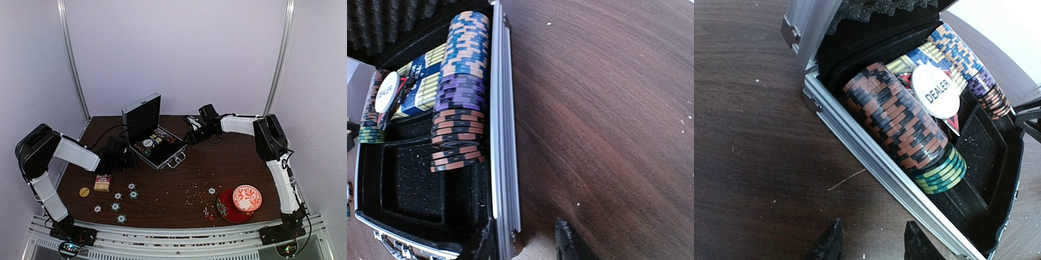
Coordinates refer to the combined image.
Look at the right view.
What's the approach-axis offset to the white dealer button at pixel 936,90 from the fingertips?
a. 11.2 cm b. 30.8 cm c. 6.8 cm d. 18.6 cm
c
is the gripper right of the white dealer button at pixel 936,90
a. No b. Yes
a
